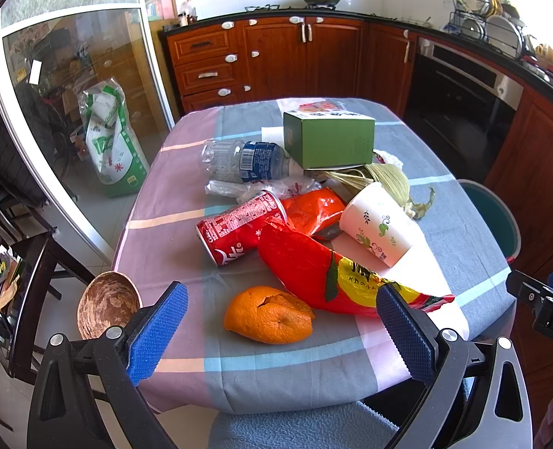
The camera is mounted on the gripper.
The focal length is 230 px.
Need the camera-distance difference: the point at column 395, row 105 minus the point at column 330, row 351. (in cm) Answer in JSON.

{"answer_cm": 84.4}

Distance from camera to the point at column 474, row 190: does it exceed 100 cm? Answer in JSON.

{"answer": false}

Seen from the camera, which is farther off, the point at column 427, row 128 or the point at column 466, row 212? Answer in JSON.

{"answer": "point at column 427, row 128"}

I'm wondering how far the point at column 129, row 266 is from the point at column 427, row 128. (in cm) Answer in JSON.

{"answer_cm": 116.7}

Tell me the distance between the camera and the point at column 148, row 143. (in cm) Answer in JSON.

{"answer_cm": 110.2}

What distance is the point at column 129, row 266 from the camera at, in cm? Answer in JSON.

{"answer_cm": 27.2}

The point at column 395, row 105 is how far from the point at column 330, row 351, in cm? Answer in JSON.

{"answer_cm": 129.9}

